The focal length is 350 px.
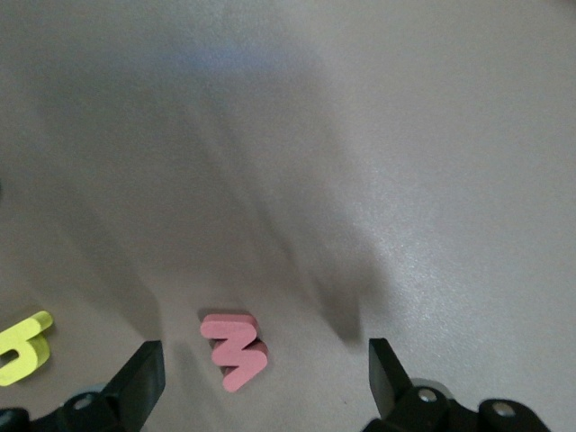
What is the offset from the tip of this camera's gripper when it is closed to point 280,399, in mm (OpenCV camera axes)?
(6, 28, 3)

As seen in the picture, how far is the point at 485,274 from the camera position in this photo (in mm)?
157

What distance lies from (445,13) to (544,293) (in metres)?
0.13

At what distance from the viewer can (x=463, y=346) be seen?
0.16 m

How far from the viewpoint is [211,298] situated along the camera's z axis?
0.528 ft

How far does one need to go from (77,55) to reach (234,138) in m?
0.08

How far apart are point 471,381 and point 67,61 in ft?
0.76

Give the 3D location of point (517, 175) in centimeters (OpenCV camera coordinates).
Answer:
(10.0, -1.9, 15.1)

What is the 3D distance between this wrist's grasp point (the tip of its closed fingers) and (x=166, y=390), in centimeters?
5.5

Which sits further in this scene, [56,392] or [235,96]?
[56,392]

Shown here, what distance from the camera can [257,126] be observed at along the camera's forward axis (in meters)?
0.15

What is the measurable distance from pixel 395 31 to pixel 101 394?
172mm

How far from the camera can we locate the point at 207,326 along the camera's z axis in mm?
154

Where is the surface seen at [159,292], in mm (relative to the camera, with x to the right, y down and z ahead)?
(-60, 35, 161)

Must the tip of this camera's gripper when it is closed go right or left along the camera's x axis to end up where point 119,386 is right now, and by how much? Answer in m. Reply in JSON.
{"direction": "left", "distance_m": 0.046}

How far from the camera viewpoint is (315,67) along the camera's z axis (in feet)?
0.48

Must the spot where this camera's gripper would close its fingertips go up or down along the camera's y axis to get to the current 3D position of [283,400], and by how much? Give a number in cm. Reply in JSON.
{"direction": "down", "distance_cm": 2.8}

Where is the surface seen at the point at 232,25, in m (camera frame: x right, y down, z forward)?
(-0.024, -0.080, 0.145)

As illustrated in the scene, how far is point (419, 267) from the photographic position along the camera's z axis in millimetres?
157

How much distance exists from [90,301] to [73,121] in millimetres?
82

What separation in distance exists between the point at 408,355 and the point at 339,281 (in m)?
0.05

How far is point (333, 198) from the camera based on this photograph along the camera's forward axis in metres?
0.15

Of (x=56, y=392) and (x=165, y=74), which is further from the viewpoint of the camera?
(x=56, y=392)

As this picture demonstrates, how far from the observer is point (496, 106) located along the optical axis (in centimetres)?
14.7
